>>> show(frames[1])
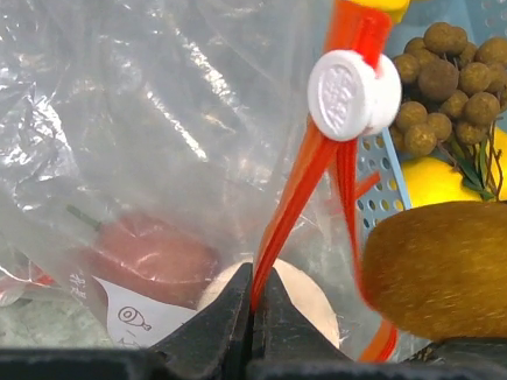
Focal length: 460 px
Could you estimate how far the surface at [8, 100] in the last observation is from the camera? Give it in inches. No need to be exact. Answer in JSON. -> {"estimate_in": 11}
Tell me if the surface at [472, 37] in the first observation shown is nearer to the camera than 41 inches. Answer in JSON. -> {"estimate": true}
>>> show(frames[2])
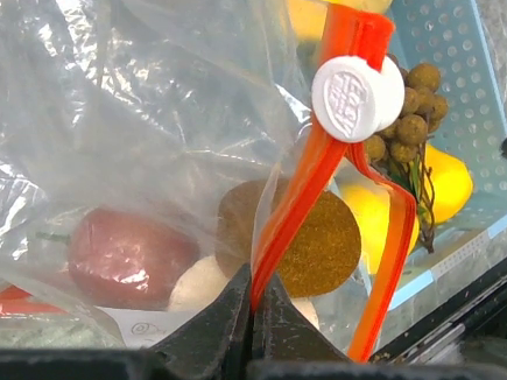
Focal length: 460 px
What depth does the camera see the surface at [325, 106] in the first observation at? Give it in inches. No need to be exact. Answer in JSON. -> {"estimate_in": 4}
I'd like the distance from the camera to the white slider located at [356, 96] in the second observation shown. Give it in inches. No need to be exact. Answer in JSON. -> {"estimate_in": 3}
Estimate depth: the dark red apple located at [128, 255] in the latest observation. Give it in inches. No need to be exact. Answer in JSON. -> {"estimate_in": 11}
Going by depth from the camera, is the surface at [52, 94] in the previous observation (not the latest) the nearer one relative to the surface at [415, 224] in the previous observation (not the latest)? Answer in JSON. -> {"estimate": false}
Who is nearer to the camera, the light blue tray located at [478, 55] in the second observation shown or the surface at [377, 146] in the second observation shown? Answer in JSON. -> {"estimate": "surface at [377, 146] in the second observation shown"}
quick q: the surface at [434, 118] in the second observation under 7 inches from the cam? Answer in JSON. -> {"estimate": false}
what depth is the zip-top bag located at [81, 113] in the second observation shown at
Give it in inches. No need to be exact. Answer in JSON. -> {"estimate_in": 12}
